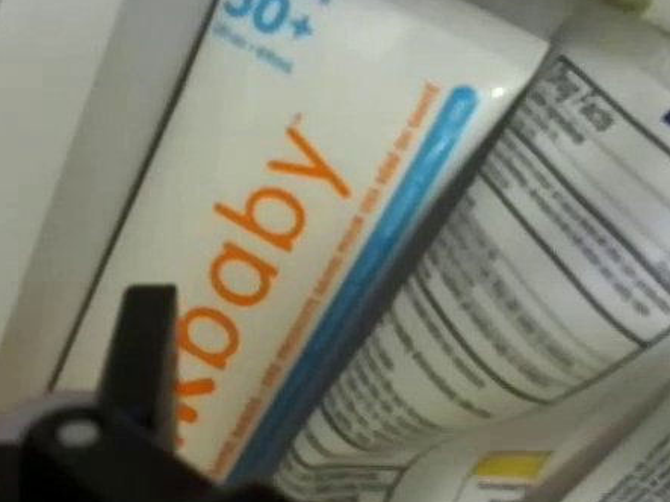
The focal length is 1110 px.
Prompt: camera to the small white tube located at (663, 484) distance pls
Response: 0.202 meters

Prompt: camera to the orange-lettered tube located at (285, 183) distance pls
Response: 0.188 meters

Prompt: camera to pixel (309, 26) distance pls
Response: 0.183 meters

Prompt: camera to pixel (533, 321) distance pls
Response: 0.157 meters

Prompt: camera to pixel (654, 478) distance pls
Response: 0.202 meters

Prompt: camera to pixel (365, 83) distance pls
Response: 0.184 meters

